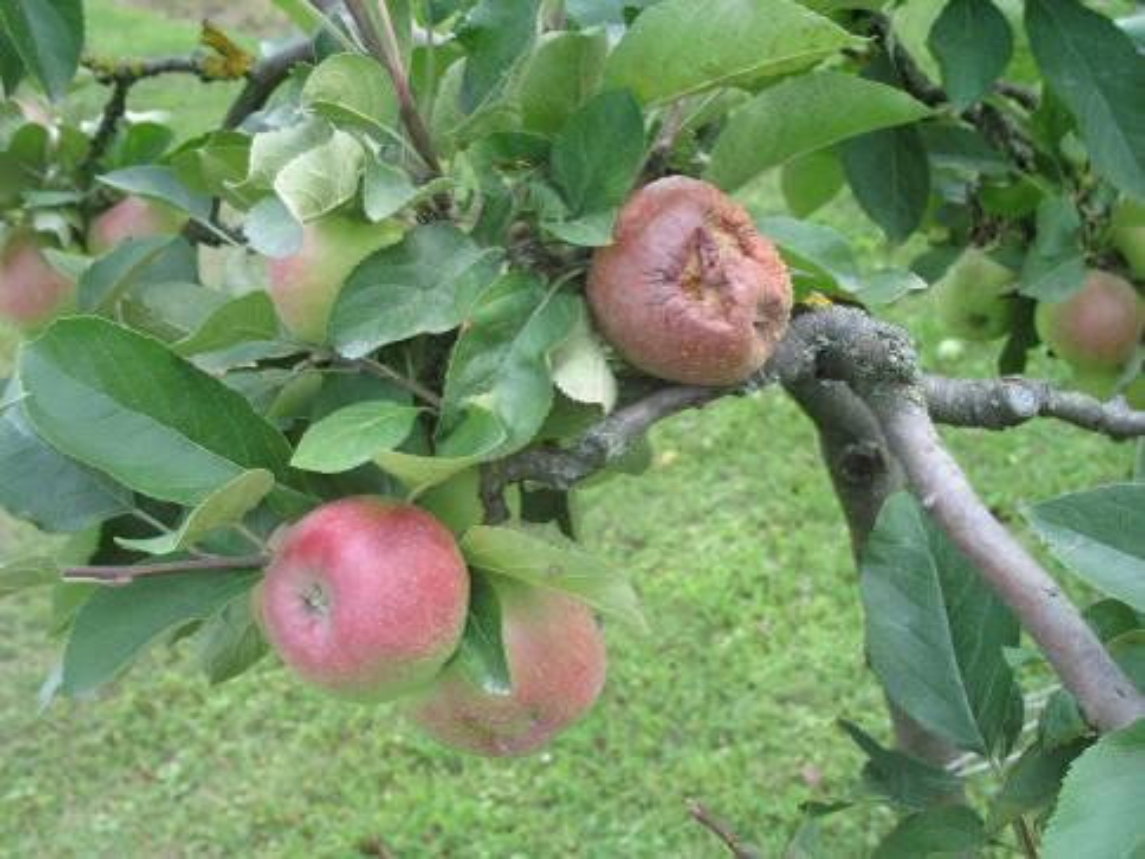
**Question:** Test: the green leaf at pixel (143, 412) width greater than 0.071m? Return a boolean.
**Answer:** False

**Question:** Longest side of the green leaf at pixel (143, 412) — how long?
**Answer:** 0.101m

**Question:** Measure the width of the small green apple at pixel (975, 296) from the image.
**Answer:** 0.049m

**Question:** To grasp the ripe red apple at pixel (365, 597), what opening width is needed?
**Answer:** 0.071m

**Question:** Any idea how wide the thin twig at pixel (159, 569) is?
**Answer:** 0.004m

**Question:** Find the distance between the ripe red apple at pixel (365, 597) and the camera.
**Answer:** 0.796m

